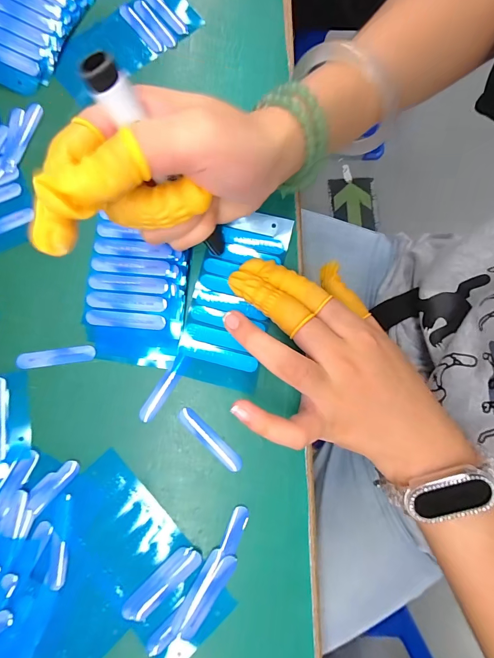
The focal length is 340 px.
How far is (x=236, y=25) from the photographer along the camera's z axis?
0.250 meters

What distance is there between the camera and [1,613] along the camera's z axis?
0.205 meters

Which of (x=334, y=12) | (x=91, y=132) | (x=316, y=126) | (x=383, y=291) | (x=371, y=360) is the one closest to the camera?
(x=91, y=132)

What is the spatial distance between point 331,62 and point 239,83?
9.0 centimetres

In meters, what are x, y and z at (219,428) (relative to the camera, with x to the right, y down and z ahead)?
(-0.018, 0.063, 0.223)

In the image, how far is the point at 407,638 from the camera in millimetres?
735

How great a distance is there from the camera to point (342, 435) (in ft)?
0.698

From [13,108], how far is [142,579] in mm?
334

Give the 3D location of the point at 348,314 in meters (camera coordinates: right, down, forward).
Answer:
(0.062, -0.010, 0.209)

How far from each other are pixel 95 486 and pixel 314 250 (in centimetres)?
33.6

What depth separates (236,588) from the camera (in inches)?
8.47

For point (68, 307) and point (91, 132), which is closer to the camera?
point (91, 132)

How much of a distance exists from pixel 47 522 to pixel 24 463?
0.125 feet

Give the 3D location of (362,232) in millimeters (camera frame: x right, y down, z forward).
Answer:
(152, -130, 442)

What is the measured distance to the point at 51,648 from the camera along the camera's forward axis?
0.681ft

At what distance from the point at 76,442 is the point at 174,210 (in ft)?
0.532

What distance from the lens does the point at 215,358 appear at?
22.2 cm

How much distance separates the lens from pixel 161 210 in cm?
15.1

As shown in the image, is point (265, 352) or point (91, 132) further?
point (265, 352)

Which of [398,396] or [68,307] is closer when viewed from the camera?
[398,396]

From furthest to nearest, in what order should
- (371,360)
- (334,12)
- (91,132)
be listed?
(334,12) > (371,360) > (91,132)

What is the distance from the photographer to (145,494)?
218 millimetres

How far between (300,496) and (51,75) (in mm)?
352
